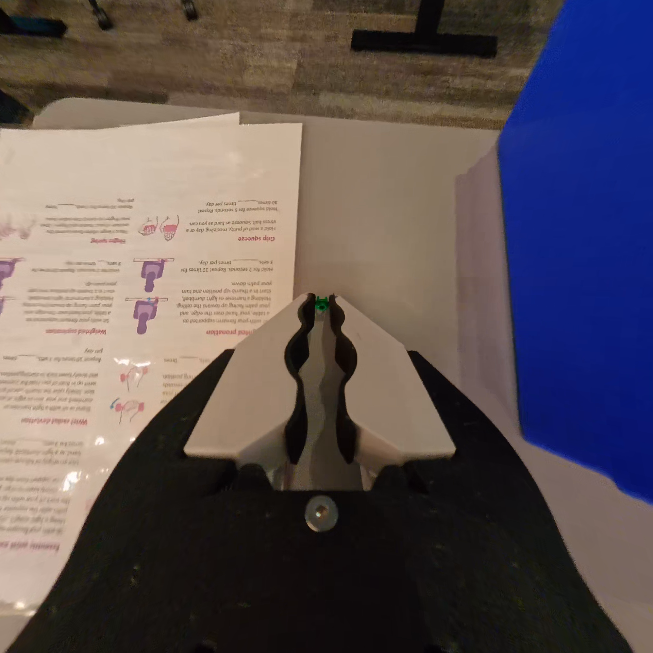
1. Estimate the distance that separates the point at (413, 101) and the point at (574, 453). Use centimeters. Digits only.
134.0
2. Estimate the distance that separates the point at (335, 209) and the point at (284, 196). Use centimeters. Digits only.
3.4
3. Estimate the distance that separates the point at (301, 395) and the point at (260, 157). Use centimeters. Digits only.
17.2
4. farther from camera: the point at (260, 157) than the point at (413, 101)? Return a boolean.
False
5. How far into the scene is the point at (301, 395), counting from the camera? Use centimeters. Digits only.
7.9
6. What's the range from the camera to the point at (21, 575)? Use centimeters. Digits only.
13.4
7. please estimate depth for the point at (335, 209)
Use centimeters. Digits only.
17.4
